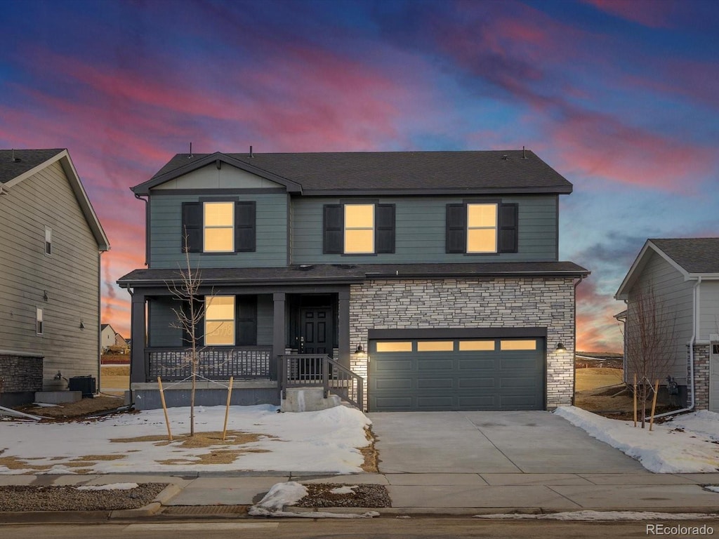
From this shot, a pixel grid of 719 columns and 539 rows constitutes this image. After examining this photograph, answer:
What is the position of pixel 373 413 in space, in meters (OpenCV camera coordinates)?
(0.39, 4.10, 21.52)

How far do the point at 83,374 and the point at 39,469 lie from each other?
60.3ft

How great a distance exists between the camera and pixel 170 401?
21.5 metres

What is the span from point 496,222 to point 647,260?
6476mm

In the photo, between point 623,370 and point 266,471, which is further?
point 623,370

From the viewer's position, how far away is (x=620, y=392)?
27250 millimetres

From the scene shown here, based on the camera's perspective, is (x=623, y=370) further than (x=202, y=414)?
Yes

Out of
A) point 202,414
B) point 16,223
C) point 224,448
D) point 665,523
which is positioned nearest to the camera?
point 665,523

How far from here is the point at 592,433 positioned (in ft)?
59.3

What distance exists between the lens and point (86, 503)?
10055 millimetres

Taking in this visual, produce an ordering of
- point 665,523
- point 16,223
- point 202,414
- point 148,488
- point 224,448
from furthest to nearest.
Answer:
point 16,223, point 202,414, point 224,448, point 148,488, point 665,523

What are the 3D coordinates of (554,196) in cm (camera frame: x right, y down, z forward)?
(598, -223, 2325)

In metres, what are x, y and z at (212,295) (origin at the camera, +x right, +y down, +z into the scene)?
(-4.15, 0.74, 21.36)

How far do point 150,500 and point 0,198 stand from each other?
16153 millimetres

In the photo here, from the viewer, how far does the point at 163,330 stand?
2308 cm

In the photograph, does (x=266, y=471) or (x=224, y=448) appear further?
(x=224, y=448)

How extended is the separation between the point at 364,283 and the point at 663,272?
10064mm

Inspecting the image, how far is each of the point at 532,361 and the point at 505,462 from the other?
7.82 meters

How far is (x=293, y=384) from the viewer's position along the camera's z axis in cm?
2102

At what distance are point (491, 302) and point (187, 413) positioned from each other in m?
9.09

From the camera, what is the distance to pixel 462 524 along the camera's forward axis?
9.29 m

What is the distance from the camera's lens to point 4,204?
2342cm

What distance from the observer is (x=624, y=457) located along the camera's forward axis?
1538 centimetres
